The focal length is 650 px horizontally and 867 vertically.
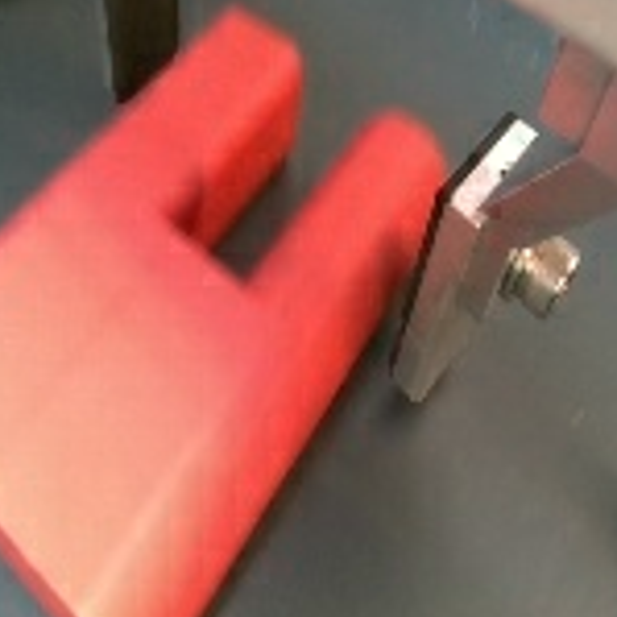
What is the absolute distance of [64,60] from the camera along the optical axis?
17.7 centimetres

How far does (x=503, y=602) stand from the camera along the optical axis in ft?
0.399

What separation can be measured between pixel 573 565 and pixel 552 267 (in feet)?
0.140

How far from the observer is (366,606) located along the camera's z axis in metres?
0.118

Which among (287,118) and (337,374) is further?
(287,118)

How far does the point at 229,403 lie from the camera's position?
0.105 metres

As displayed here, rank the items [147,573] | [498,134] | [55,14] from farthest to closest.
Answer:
[55,14] > [498,134] > [147,573]

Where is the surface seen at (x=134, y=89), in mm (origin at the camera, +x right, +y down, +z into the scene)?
(-44, -42, 160)

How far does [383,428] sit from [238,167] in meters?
0.052

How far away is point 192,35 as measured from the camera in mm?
188

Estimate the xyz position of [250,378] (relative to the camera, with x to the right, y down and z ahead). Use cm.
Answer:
(-1.0, 0.9, 10.8)

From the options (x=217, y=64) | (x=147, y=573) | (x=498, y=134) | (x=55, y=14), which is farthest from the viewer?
(x=55, y=14)

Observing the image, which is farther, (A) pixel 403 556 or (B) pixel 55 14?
(B) pixel 55 14

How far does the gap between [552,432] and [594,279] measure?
36 millimetres

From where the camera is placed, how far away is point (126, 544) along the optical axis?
9.2 cm

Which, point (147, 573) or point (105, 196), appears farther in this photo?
point (105, 196)

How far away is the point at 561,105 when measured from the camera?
0.104 metres

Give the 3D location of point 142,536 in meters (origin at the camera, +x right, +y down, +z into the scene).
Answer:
(-0.024, 0.025, 0.093)

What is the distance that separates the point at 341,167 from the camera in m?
0.137

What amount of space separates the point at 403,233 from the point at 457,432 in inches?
1.28

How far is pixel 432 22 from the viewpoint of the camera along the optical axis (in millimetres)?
203

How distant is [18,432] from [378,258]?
0.229 feet
